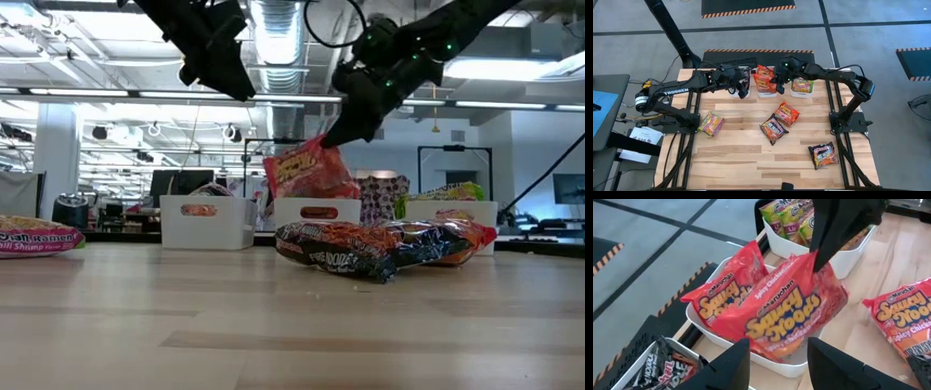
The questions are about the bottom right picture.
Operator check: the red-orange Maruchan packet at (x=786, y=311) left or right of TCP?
right

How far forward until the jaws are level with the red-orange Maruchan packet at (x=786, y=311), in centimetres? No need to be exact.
13

